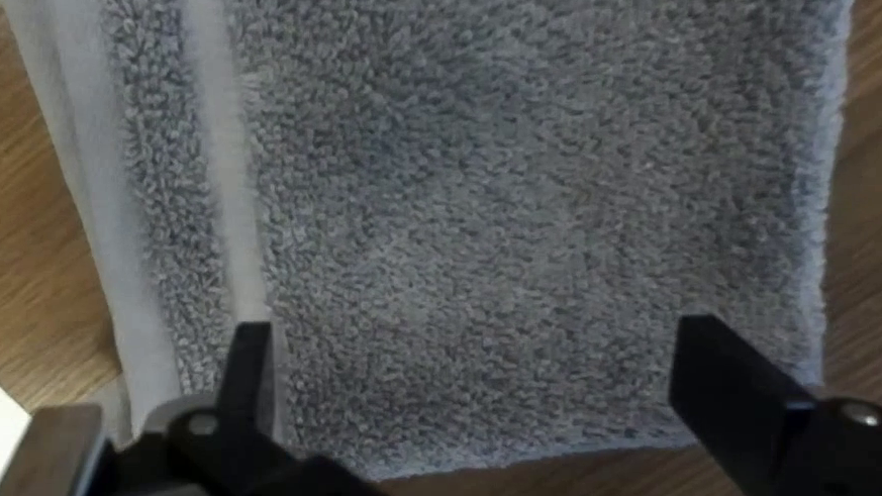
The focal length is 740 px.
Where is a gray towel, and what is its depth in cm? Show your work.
Position in the image: (465, 157)
Endpoints: (74, 189), (827, 189)
Size in the image = 827 - 74 = 753 px
True size ≈ 17.5 cm
Depth = focal length × true size / size in the image = 740 × 17.5 / 753 = 17.2 cm
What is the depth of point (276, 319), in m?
0.180
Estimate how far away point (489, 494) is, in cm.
20.9
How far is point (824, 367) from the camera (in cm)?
19.4
